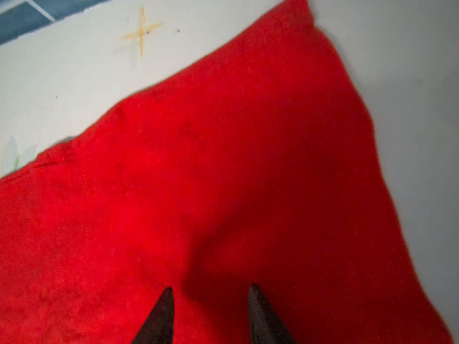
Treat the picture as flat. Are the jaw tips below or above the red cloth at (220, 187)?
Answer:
below
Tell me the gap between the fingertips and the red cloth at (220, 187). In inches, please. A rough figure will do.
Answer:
2 in
